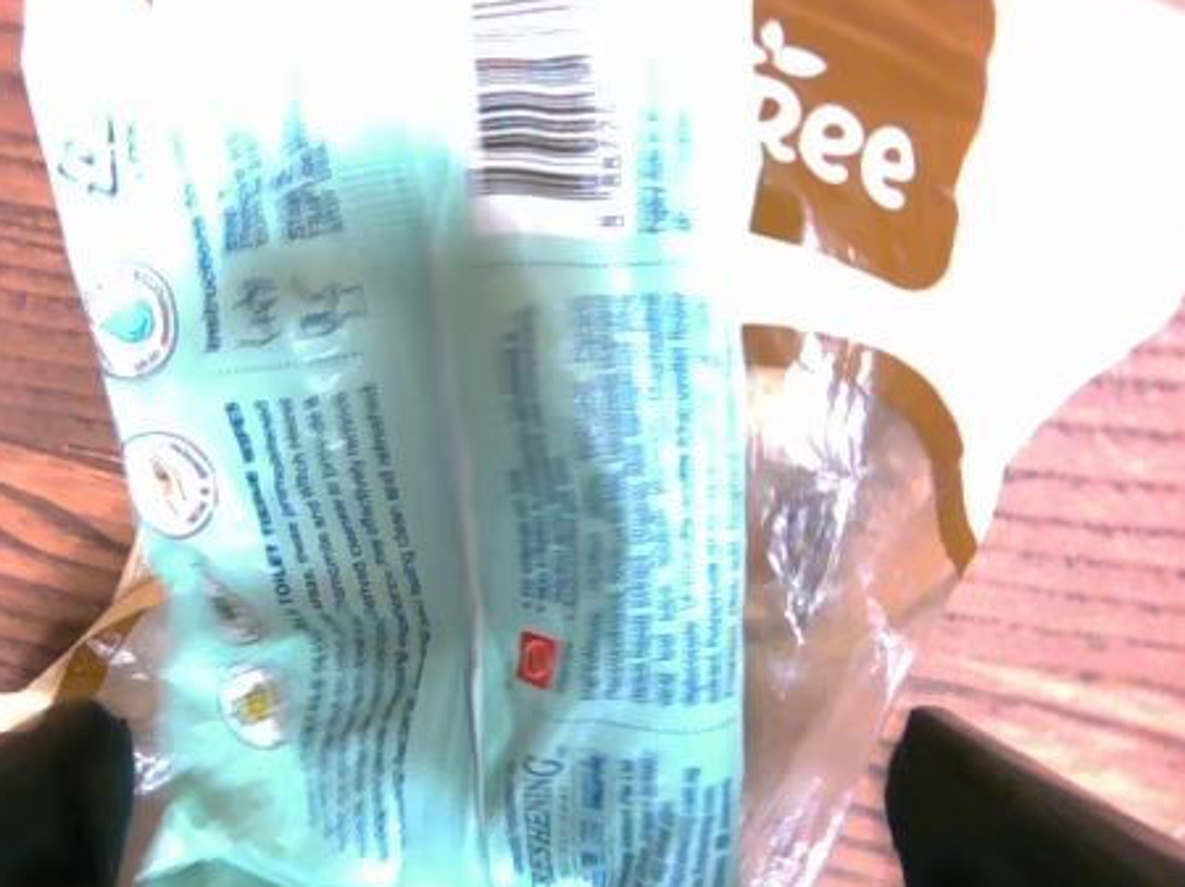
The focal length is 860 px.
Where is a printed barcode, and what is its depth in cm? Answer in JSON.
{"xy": [551, 156], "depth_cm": 7.6}
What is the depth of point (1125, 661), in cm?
13.4
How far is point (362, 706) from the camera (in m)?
0.096
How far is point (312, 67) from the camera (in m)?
0.082
